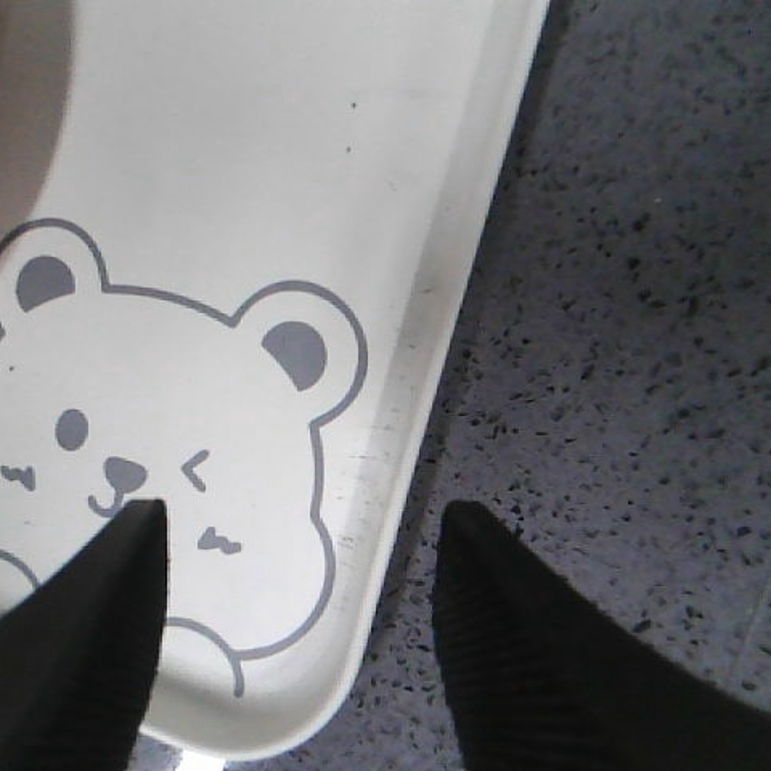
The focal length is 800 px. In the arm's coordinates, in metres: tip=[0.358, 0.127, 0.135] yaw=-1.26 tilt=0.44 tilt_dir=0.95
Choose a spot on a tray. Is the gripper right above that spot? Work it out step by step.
Tray: at (190, 304)
Going straight down, the gripper lands at: (379, 480)
Offset right in the image: about -0.048 m
Offset up in the image: about 0.041 m
Image right, in the arm's axes = (cos(yaw), sin(yaw)) = (cos(-1.26), sin(-1.26)) = (0.306, -0.952)
Image up, in the arm's axes = (-sin(yaw), cos(yaw)) = (0.952, 0.306)
Move = offset right * image right + offset up * image up = -0.048 * (0.306, -0.952) + 0.041 * (0.952, 0.306) = (0.024, 0.058) m
New position = tip + move = (0.358, 0.127) + (0.024, 0.058) = (0.382, 0.185) m
Distance to move = sqrt(0.024^2 + 0.058^2) = 0.063 m
Lined up (within 0.02 m)? 0.063 >= 0.02, so no
